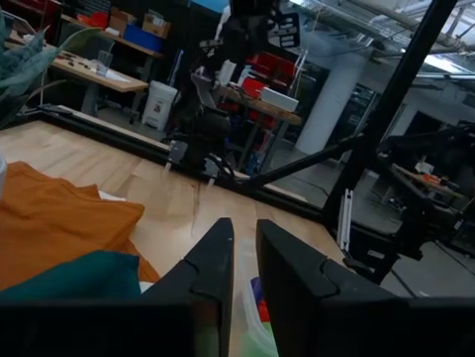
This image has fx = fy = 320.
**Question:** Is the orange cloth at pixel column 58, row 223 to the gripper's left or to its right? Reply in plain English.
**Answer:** Should be left.

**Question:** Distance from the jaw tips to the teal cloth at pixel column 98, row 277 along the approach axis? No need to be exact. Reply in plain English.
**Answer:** I'd say 167 mm.

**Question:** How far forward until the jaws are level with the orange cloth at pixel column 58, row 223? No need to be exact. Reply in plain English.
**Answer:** About 244 mm, forward only.

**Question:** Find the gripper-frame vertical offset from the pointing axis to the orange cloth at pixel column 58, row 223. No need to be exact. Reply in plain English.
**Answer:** Move 122 mm down.

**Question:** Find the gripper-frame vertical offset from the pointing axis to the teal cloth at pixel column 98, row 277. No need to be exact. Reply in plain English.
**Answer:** It's 140 mm down.

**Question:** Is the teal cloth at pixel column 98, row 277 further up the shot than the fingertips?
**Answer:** No.

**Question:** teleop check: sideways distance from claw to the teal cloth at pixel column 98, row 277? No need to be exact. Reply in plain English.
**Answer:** Estimate: 127 mm left.

